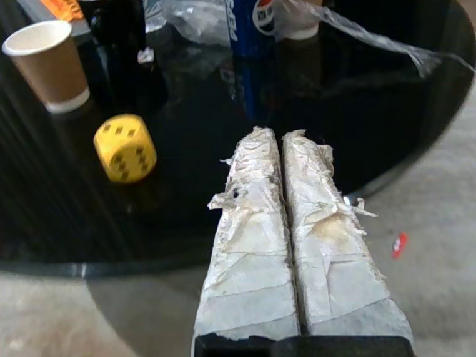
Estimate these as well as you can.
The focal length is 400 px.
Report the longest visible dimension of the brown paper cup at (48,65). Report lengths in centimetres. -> close to 11.5 cm
